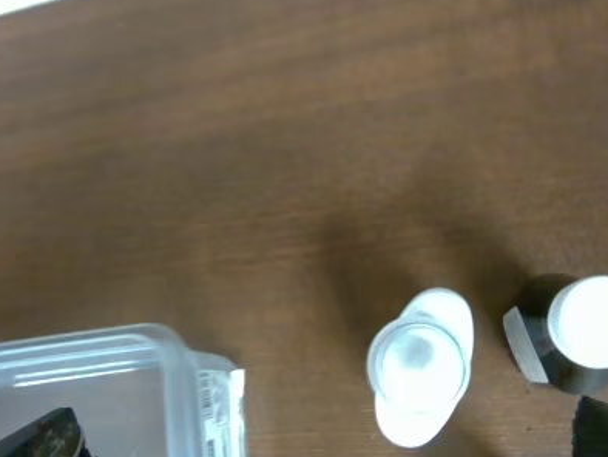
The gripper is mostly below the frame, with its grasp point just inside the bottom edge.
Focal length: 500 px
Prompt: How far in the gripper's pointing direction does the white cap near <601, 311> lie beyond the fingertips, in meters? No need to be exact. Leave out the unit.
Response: 0.07

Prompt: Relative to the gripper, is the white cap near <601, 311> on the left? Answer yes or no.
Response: no

